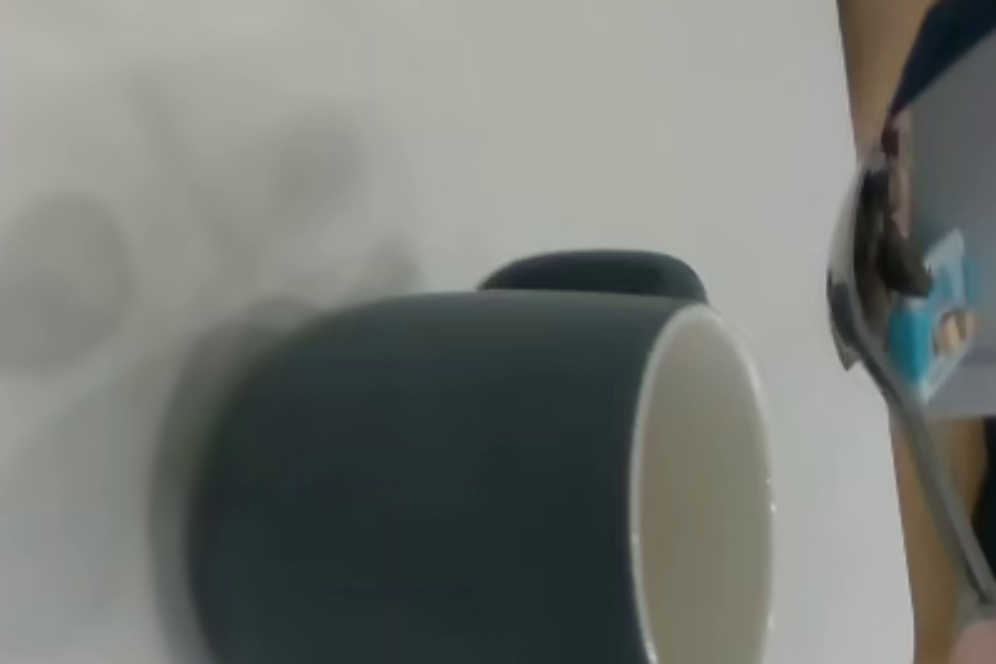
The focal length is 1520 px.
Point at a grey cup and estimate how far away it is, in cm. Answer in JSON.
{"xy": [440, 520], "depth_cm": 24.9}
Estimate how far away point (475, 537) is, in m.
0.247
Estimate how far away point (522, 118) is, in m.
0.418
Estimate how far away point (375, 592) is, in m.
0.255
